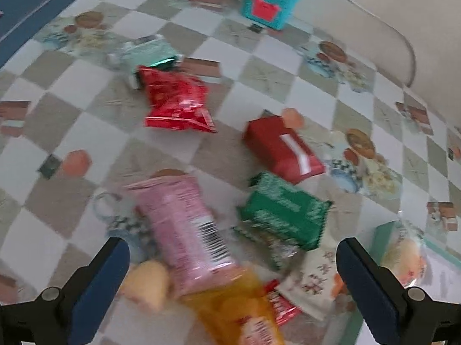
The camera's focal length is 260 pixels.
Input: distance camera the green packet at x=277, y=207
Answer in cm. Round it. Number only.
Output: 20
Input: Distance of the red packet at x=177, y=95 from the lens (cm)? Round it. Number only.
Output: 23
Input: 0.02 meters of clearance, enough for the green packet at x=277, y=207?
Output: no
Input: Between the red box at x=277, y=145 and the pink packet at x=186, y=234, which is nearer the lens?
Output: pink packet
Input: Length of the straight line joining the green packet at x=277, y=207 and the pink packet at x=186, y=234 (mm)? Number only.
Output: 75
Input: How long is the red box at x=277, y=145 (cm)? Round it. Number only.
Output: 8
